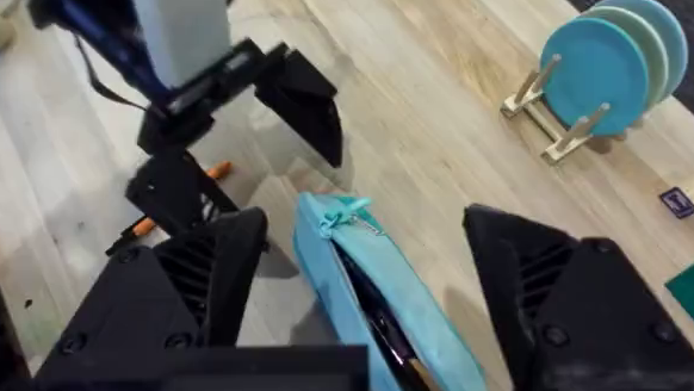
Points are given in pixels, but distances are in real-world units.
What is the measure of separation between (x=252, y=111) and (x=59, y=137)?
21.2cm

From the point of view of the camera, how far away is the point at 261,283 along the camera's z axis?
42.0 cm

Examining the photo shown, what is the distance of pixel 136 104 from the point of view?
0.494m

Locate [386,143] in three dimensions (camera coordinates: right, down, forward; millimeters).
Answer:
(43, -56, 465)

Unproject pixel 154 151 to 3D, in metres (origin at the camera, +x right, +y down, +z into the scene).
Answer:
(-0.136, -0.031, 0.313)

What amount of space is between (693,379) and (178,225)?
267mm

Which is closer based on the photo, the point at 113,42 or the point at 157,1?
the point at 157,1

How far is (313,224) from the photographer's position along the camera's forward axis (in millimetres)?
347

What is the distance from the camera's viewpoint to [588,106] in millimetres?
419

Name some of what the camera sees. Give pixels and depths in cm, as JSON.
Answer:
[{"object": "wooden stand", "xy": [545, 119], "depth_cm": 45.6}, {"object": "bag", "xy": [375, 274], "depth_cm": 31.7}]

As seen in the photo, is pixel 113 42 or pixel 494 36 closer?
pixel 113 42

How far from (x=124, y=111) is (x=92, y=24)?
0.714 feet

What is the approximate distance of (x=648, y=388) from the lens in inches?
3.77

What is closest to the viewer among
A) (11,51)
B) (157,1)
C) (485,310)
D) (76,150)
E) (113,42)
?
(157,1)

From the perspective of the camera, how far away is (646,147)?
44.9 cm

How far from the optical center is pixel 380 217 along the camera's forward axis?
436 millimetres

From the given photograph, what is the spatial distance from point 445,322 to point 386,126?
0.712ft

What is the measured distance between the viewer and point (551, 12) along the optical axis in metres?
0.516
